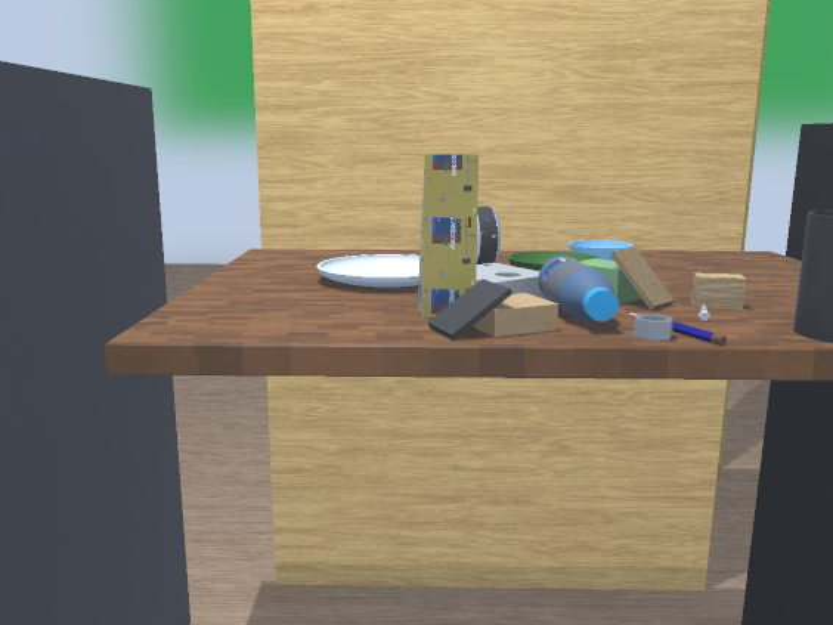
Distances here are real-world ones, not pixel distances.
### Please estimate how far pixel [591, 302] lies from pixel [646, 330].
5 cm.

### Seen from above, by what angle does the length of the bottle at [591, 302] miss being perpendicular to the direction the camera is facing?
84 degrees.

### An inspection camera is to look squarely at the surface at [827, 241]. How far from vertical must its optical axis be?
90 degrees.

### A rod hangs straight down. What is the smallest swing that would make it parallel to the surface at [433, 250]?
0 degrees.

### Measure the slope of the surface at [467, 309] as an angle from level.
33 degrees.

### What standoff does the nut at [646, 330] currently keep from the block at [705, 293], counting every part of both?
13 cm.

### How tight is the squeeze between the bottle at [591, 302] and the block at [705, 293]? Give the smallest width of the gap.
11 cm.

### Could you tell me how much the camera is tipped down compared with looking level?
13 degrees.

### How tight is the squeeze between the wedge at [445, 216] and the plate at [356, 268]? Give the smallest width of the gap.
6 cm.

